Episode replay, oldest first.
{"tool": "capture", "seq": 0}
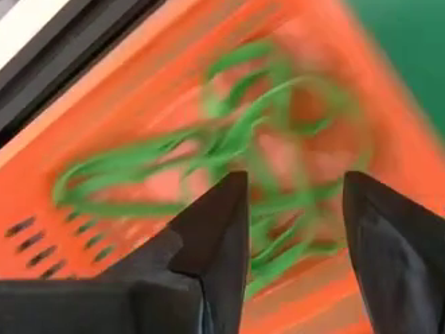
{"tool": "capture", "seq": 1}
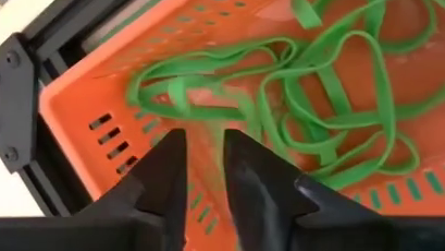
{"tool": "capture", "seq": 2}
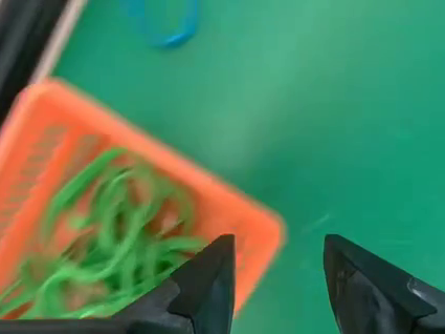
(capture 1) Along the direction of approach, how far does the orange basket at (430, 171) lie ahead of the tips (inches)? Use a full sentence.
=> The forward distance from the fingertips along the gripper's axis to the orange basket at (430, 171) is 0.8 inches.
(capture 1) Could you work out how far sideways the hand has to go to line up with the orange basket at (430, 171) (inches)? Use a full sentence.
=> Centering the tool tip on the orange basket at (430, 171) calls for a sideways translation of 3.6 inches to the right.
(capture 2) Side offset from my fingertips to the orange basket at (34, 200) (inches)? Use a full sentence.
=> Lining my fingers up with the orange basket at (34, 200) takes a sideways move of 4.4 inches to the left.
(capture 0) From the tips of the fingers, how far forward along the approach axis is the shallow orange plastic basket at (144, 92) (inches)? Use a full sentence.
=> The gripper's remaining advance to be level with the shallow orange plastic basket at (144, 92) is 2.1 inches.
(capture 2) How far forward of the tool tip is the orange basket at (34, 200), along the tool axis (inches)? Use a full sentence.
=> Moving straight along its axis, the tool tip reaches the level of the orange basket at (34, 200) after 2.1 inches.
